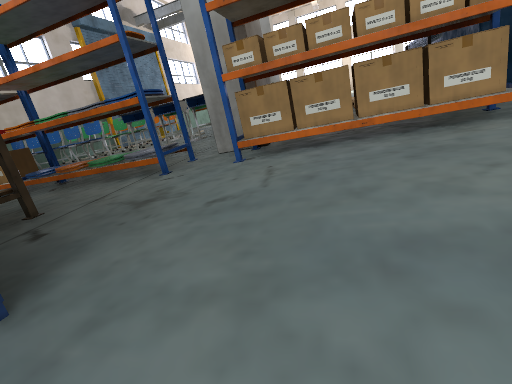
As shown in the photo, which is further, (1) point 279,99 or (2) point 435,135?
(1) point 279,99

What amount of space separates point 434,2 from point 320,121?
2.800 feet

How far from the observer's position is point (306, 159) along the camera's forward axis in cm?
165.5

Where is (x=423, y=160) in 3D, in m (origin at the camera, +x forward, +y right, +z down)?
(1.163, 0.713, -0.134)

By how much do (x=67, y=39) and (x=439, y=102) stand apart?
34.560 ft

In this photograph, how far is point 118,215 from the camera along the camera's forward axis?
1352 millimetres

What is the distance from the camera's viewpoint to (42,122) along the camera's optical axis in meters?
2.466

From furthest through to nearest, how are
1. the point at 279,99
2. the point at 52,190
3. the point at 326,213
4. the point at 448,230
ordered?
1. the point at 52,190
2. the point at 279,99
3. the point at 326,213
4. the point at 448,230

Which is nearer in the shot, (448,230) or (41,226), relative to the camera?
(448,230)

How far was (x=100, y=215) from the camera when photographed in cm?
142.5

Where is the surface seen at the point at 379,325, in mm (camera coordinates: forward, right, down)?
(429, 194, 210)

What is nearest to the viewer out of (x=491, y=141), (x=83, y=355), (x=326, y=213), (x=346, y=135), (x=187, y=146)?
(x=83, y=355)

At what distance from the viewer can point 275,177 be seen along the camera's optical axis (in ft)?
4.623

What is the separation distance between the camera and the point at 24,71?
2250mm

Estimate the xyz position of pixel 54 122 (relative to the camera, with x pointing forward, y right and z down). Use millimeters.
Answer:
(2346, -1731, -597)

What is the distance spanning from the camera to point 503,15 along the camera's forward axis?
7.051ft

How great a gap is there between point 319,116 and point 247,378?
5.671 ft

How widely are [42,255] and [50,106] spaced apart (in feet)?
28.631

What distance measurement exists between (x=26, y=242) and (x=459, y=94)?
7.920 ft

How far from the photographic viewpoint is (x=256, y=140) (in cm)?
196.3

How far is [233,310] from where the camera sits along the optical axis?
53.1 centimetres

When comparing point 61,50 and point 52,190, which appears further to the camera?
point 61,50

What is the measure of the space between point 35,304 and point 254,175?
42.55 inches
